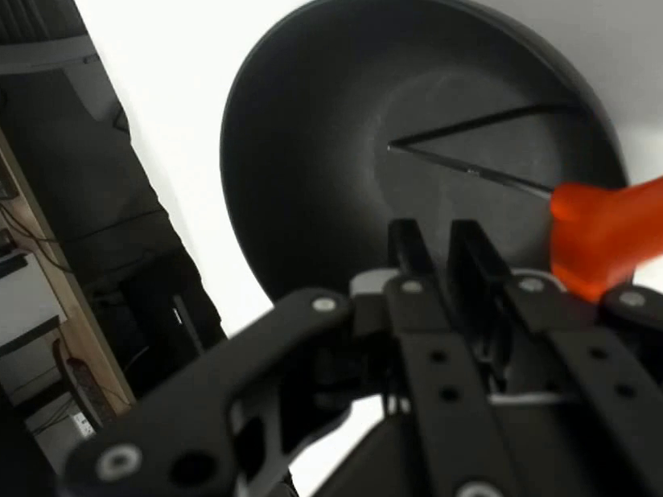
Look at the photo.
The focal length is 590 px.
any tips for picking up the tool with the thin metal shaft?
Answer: grip it by the handle
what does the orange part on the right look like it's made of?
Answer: plastic, by the look of it
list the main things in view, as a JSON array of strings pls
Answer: ["dark bowl", "screwdriver-like tool with orange handle", "black gripper", "white surface"]
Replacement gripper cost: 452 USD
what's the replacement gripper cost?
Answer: 452 USD
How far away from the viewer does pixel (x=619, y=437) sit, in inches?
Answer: Around 3.0 in
